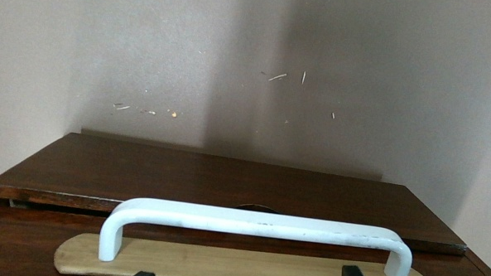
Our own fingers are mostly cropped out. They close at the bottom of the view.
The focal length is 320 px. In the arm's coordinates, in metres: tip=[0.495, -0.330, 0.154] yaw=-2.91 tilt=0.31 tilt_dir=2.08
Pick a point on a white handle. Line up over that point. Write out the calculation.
White handle: at (257, 226)
Spot straight below the gripper: (244, 195)
Offset right in the image ≈ 0.006 m
Offset up in the image ≈ 0.024 m, after correcting for the viewing angle (in raw pixels, the point is below the landing spot)
Image right, in the arm's axes = (cos(yaw), sin(yaw)) = (cos(-2.91), sin(-2.91)) = (-0.973, -0.230)
Image up, in the arm's axes = (-sin(yaw), cos(yaw)) = (0.230, -0.973)
Move = offset right × image right + offset up × image up = 0.006 × (-0.973, -0.230) + 0.024 × (0.230, -0.973) = (0.000, -0.025) m
Target = tip + move = (0.495, -0.330) + (0.000, -0.025) = (0.495, -0.355) m
Distance to move = √(0.000² + (-0.025)²) = 0.025 m
Lined up already (within 0.02 m)? 0.025 ≥ 0.02, so no
